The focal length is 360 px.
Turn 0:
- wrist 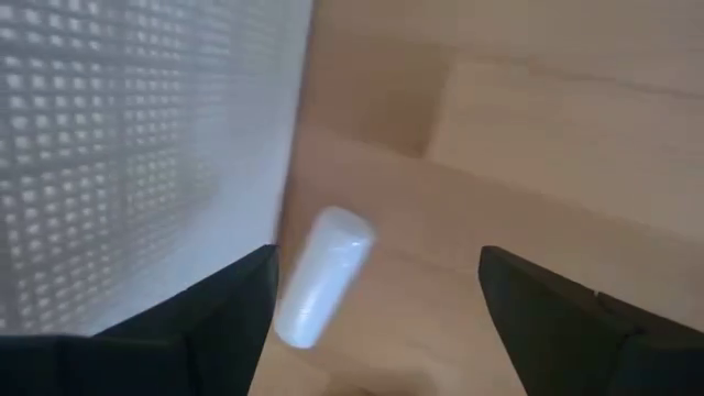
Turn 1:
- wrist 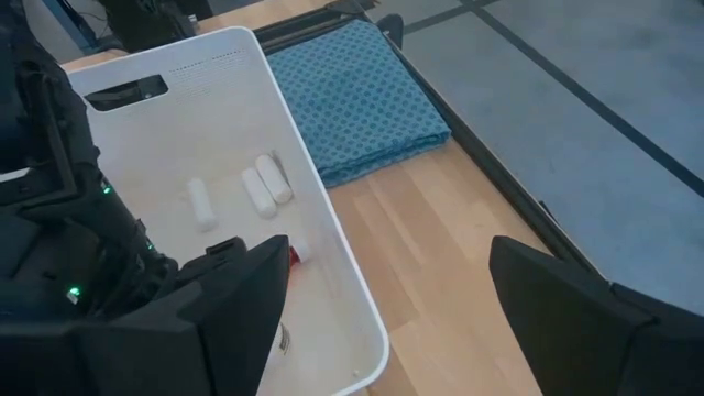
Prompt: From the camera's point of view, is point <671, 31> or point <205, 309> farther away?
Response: point <671, 31>

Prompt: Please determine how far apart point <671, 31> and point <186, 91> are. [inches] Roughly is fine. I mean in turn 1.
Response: 111

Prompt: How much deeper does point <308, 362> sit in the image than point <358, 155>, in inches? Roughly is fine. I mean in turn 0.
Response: 2

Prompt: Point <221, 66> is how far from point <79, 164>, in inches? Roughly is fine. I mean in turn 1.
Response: 9

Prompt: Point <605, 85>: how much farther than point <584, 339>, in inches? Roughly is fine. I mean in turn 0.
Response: 2

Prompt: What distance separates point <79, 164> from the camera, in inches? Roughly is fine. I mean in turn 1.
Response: 8

